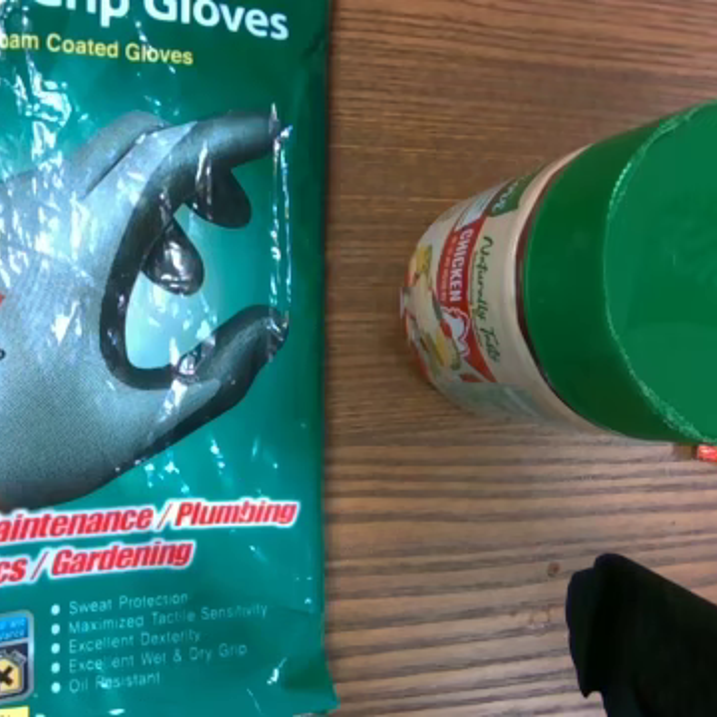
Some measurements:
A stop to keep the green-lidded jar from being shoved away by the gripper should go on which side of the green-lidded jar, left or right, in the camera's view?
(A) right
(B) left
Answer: A
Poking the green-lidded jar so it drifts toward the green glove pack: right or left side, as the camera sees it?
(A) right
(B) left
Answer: A
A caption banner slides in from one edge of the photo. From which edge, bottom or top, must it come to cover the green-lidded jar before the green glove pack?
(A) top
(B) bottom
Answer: B
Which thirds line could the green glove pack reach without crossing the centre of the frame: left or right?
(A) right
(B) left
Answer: B
